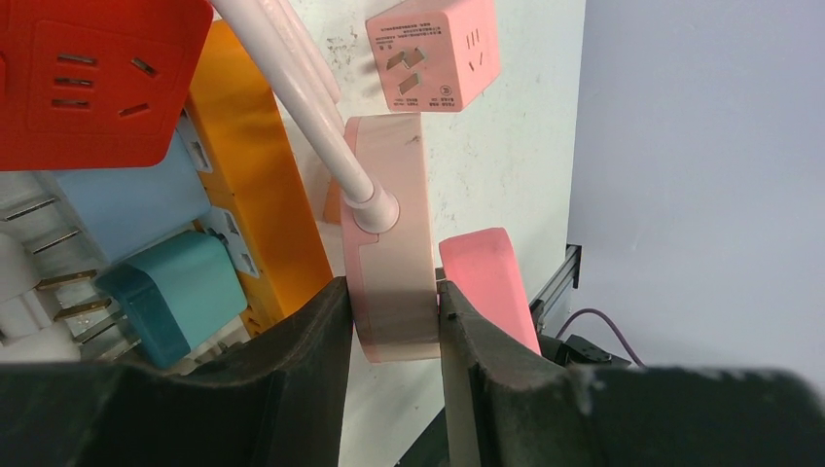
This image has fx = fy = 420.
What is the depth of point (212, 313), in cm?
18.0
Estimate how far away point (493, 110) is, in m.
0.423
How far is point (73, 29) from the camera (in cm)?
9.0
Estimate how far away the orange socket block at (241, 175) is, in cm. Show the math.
Physical size ≈ 3.5 cm
Edge pixels: (206, 187), (294, 160)
Size in the image = sqrt((294 - 206)^2 + (187 - 160)^2) = 92 px
Distance from the camera = focal length * physical size / size in the image = 420 * 3.5 / 92 = 16.0 cm
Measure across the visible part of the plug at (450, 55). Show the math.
Physical size ≈ 8.3 cm
Edge pixels: (374, 55), (499, 55)
Size in the image = 499 - 374 = 125 px
